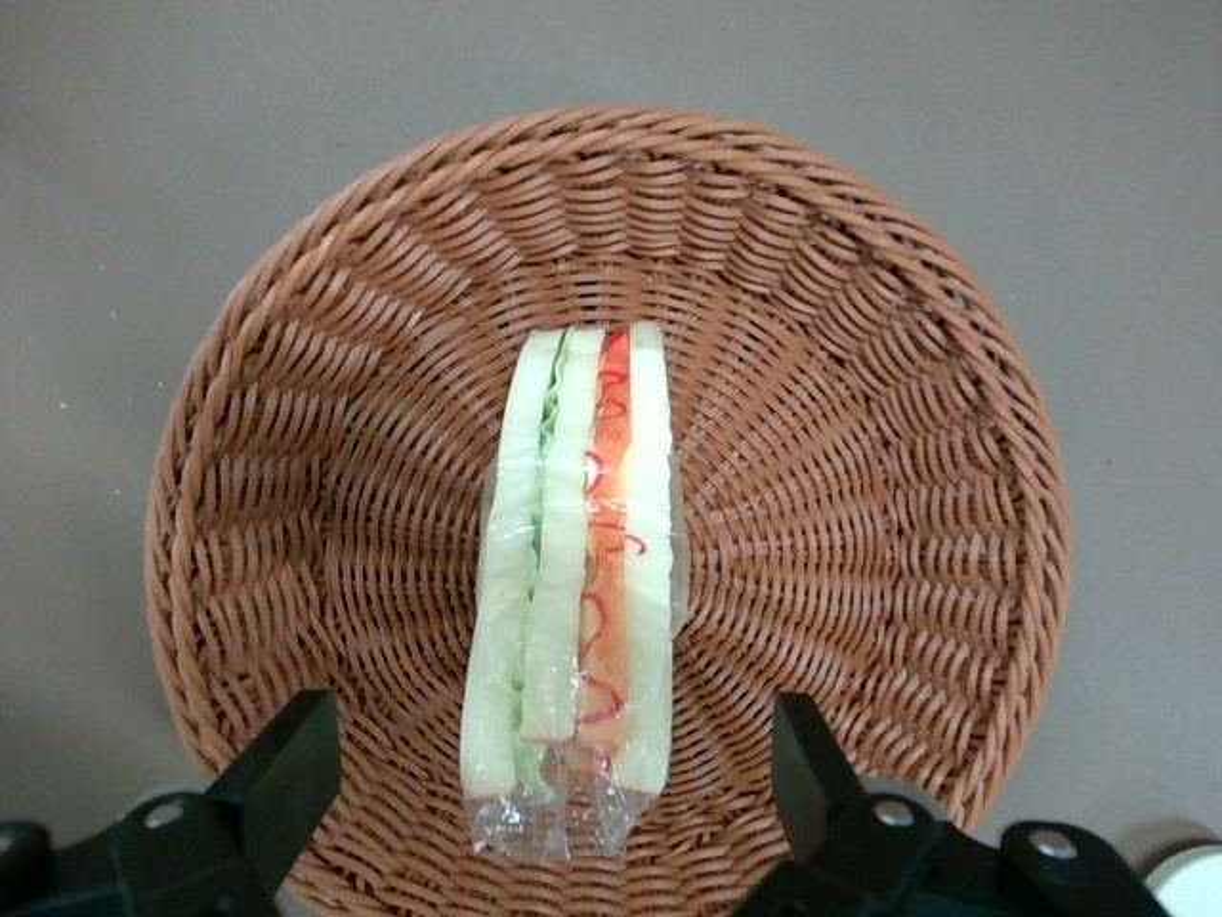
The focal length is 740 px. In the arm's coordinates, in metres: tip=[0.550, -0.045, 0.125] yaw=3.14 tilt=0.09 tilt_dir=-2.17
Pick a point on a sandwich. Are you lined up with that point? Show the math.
Sandwich: at (573, 595)
Where the gripper would land: (561, 698)
Offset right in the image: about 0.003 m
Offset up in the image: about 0.019 m
Image right, in the arm's axes = (cos(yaw), sin(yaw)) = (cos(3.14), sin(3.14)) = (-1.000, 0.002)
Image up, in the arm's axes = (-sin(yaw), cos(yaw)) = (-0.002, -1.000)
Move = offset right * image right + offset up * image up = 0.003 * (-1.000, 0.002) + 0.019 * (-0.002, -1.000) = (-0.003, -0.019) m
New position = tip + move = (0.550, -0.045) + (-0.003, -0.019) = (0.547, -0.064) m
Distance to move = sqrt((-0.003)^2 + (-0.019)^2) = 0.019 m
Lined up (within 0.02 m)? 0.019 < 0.02, so yes
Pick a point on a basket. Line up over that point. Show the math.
Basket: at (860, 480)
Where the gripper would land: (561, 698)
Offset right in the image: about 0.111 m
Offset up in the image: about 0.036 m
Image right, in the arm's axes = (cos(yaw), sin(yaw)) = (cos(3.14), sin(3.14)) = (-1.000, 0.002)
Image up, in the arm's axes = (-sin(yaw), cos(yaw)) = (-0.002, -1.000)
Move = offset right * image right + offset up * image up = 0.111 * (-1.000, 0.002) + 0.036 * (-0.002, -1.000) = (-0.111, -0.036) m
New position = tip + move = (0.550, -0.045) + (-0.111, -0.036) = (0.439, -0.081) m
Distance to move = sqrt((-0.111)^2 + (-0.036)^2) = 0.117 m
Lined up already (within 0.02 m)? 0.117 >= 0.02, so no
